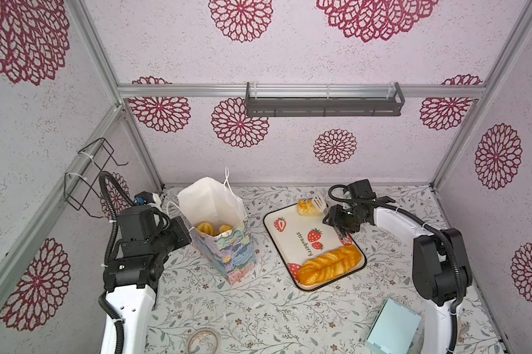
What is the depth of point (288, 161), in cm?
119.2
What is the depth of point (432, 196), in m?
1.218
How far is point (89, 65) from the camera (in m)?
0.853
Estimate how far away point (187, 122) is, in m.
1.055
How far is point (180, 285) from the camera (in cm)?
95.4
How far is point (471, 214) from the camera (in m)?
1.086
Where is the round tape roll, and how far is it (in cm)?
(202, 344), 83.8 cm
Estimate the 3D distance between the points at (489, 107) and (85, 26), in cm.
123.5
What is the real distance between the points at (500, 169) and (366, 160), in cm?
45.4
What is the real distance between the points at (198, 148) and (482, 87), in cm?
100.8
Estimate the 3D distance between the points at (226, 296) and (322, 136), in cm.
67.1
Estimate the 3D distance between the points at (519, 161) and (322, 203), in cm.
59.3
